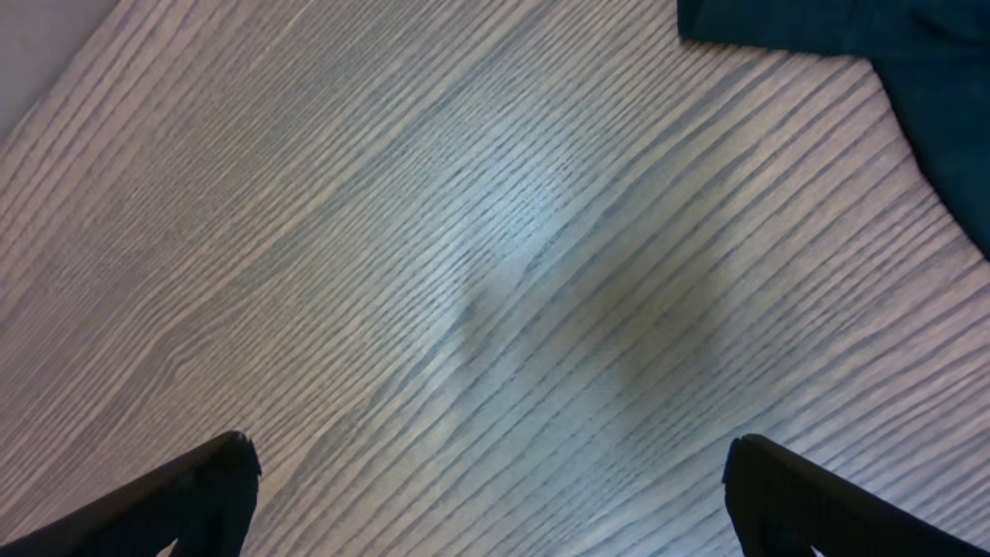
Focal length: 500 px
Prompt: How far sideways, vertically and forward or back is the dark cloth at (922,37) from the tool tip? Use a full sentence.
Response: Expressed in the hand's own frame, the displacement to the dark cloth at (922,37) is 179 mm right, 75 mm up and 160 mm forward.

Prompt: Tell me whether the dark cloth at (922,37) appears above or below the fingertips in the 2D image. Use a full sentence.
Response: In the 2D image, the dark cloth at (922,37) is above the fingertips.

